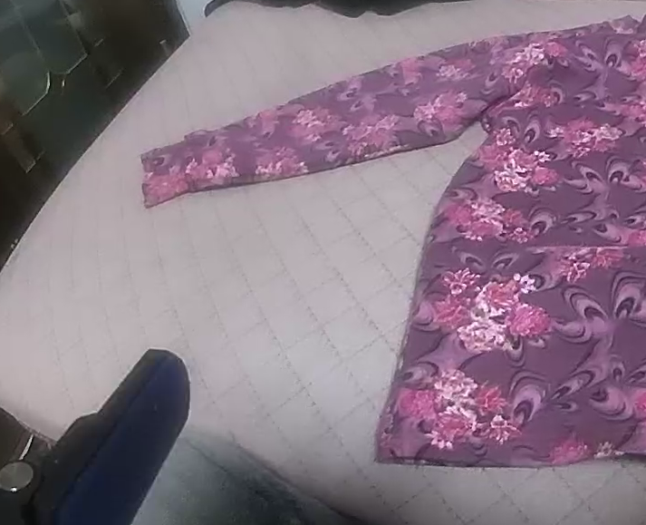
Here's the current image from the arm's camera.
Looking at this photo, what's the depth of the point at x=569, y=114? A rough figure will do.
From the viewpoint of this photo, the point at x=569, y=114 is 19 in away.
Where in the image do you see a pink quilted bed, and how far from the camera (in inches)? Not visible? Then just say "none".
x=268, y=272, 18 in
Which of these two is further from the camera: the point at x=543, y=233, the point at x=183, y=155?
Comparing the point at x=183, y=155 and the point at x=543, y=233, the more distant object is the point at x=183, y=155.
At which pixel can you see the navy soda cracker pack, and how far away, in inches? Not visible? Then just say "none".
none
